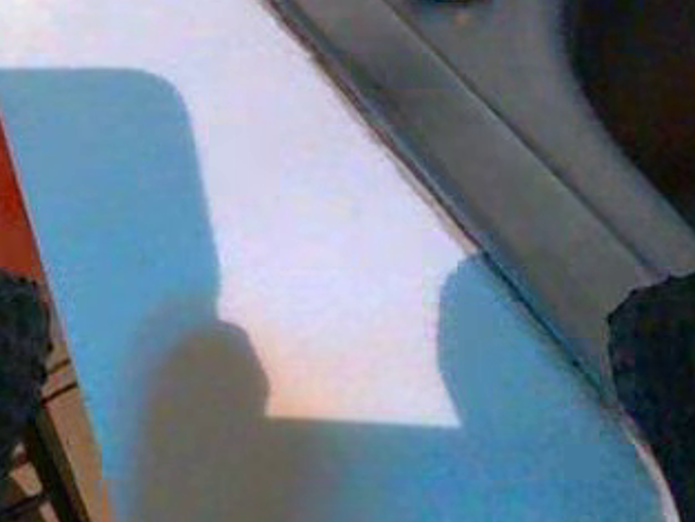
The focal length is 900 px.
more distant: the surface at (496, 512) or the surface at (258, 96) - the surface at (258, 96)
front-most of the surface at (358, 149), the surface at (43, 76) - the surface at (358, 149)
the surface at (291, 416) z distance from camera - 0.14 m
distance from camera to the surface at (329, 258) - 0.15 m
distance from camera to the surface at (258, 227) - 0.16 m
